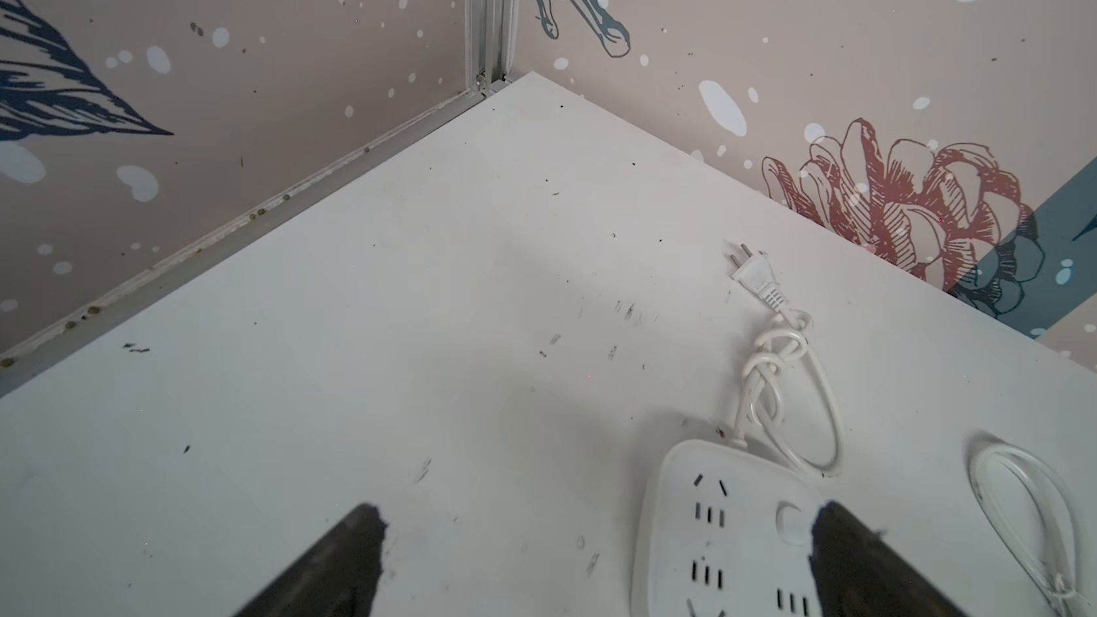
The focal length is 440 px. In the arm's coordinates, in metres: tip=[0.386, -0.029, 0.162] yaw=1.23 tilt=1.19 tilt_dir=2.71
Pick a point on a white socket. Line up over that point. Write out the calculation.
White socket: at (723, 562)
Spot straight below the gripper: (515, 613)
Error right in the picture ≈ 0.093 m
Error up in the picture ≈ 0.016 m
Picture right, in the arm's axes = (cos(yaw), sin(yaw)) = (cos(1.23), sin(1.23)) = (0.334, 0.942)
Picture up, in the arm's axes = (-sin(yaw), cos(yaw)) = (-0.942, 0.334)
Move = error right × picture right + error up × picture up = 0.093 × (0.334, 0.942) + 0.016 × (-0.942, 0.334) = (0.016, 0.093) m
Target = tip + move = (0.386, -0.029) + (0.016, 0.093) = (0.402, 0.064) m
Length of the move = √(0.016² + 0.093²) = 0.094 m
Already lined up (within 0.02 m)? 0.094 ≥ 0.02, so no
